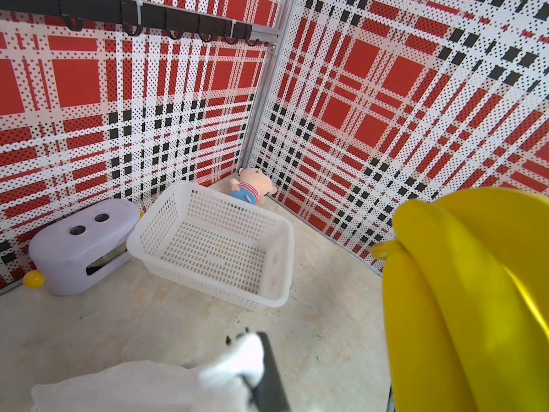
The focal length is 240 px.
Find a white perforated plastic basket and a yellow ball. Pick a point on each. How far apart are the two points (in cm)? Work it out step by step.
White perforated plastic basket: pixel (207, 240), depth ≈ 67.2 cm
Yellow ball: pixel (34, 280), depth ≈ 42.5 cm
Offset in the image plane ≈ 26.7 cm
Depth offset = 67.2 - 42.5 = 24.7 cm
Total distance = √(offset in the image plane² + depth offset²) = √(26.7² + 24.7²) = 36.4 cm
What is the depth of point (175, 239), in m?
0.644
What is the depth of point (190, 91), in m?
0.601
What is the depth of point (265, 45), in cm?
72.7
